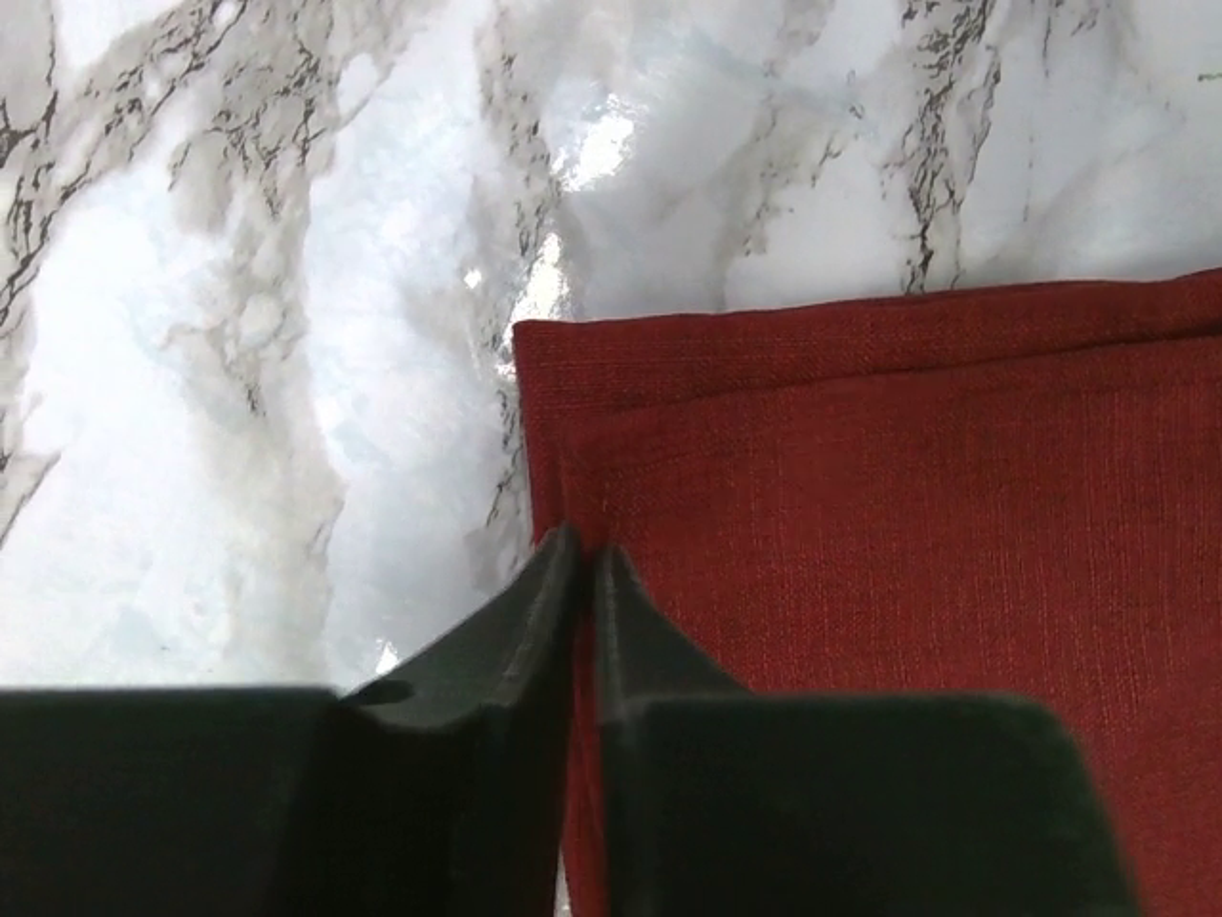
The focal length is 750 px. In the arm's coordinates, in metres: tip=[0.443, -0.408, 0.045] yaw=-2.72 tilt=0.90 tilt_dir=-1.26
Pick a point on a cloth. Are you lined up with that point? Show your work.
Cloth: at (944, 491)
Spot straight below the gripper: (576, 553)
Gap right in the image ≈ 0.086 m
Gap up in the image ≈ 0.014 m
Image right, in the arm's axes = (cos(yaw), sin(yaw)) = (cos(-2.72), sin(-2.72)) = (-0.912, -0.409)
Image up, in the arm's axes = (-sin(yaw), cos(yaw)) = (0.409, -0.912)
Move = gap right × image right + gap up × image up = 0.086 × (-0.912, -0.409) + 0.014 × (0.409, -0.912) = (-0.073, -0.048) m
Goal = tip + move = (0.443, -0.408) + (-0.073, -0.048) = (0.370, -0.456) m
Distance to move = √((-0.073)² + (-0.048)²) = 0.087 m
Lined up (within 0.02 m)? 0.087 ≥ 0.02, so no
